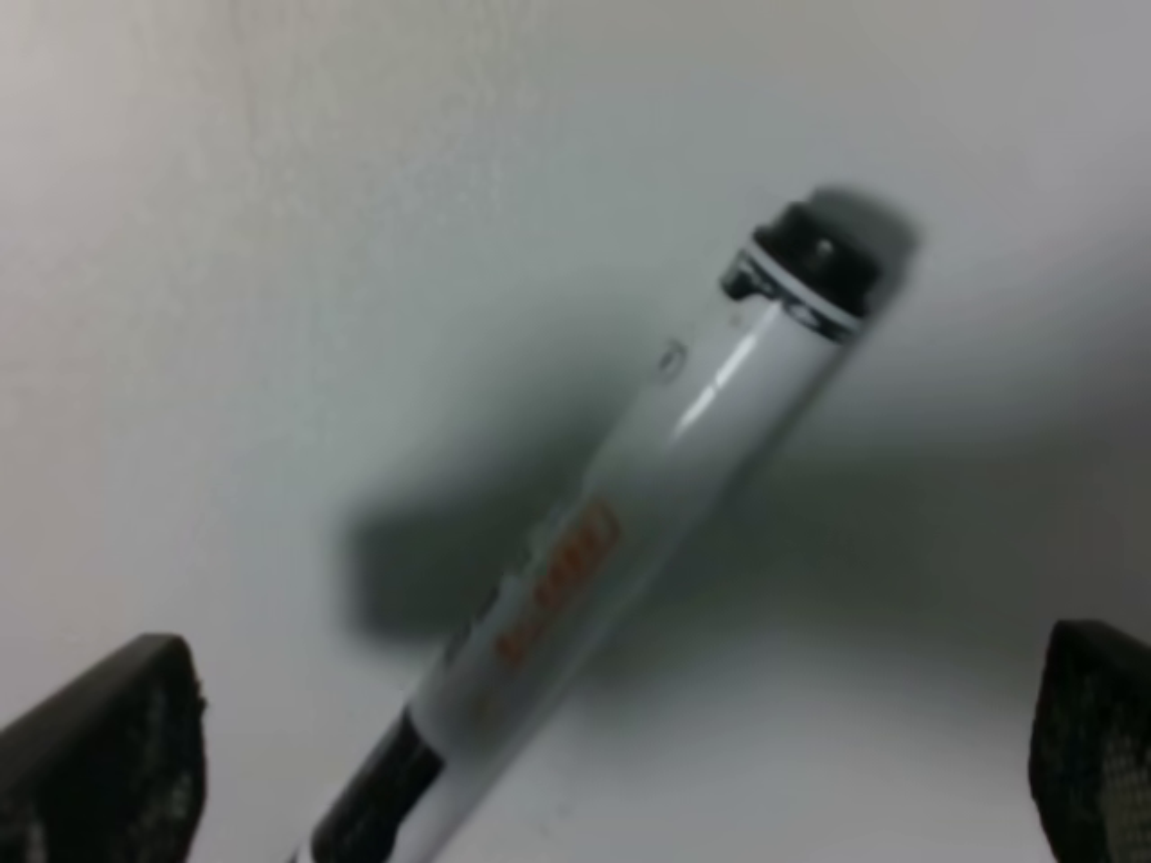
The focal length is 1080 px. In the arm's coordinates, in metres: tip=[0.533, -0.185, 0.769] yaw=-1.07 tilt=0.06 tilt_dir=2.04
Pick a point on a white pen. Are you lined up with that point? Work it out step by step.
White pen: at (729, 385)
Going straight down, the gripper lands at: (615, 650)
Gap right in the image: about 0.012 m
Gap up in the image: about 0.034 m
Image right, in the arm's axes = (cos(yaw), sin(yaw)) = (cos(-1.07), sin(-1.07)) = (0.480, -0.877)
Image up, in the arm's axes = (-sin(yaw), cos(yaw)) = (0.877, 0.480)
Move = gap right * image right + gap up * image up = 0.012 * (0.480, -0.877) + 0.034 * (0.877, 0.480) = (0.036, 0.006) m
Target = tip + move = (0.533, -0.185) + (0.036, 0.006) = (0.569, -0.179) m
Distance to move = sqrt(0.036^2 + 0.006^2) = 0.036 m
Lined up (within 0.02 m)? 0.036 >= 0.02, so no
